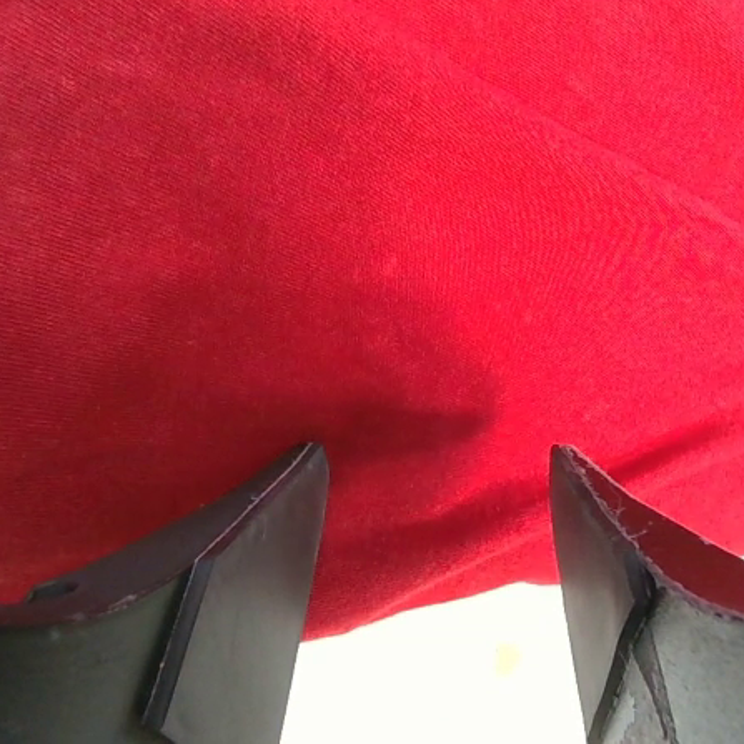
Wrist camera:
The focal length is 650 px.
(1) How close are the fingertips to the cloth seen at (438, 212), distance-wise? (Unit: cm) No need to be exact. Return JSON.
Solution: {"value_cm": 5}
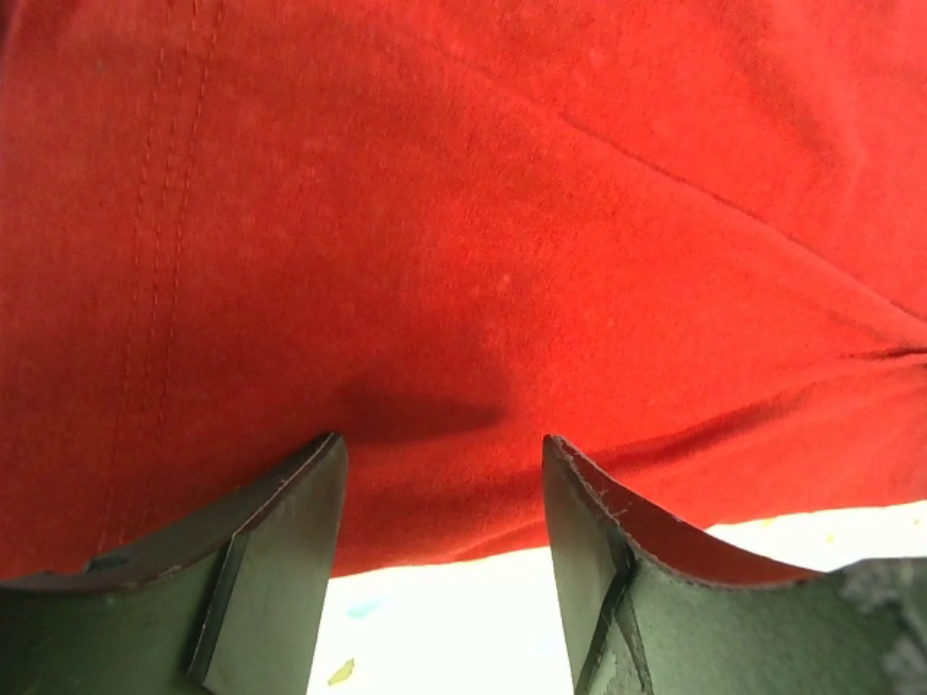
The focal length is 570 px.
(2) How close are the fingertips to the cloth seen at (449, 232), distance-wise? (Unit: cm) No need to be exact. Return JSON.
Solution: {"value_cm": 5}
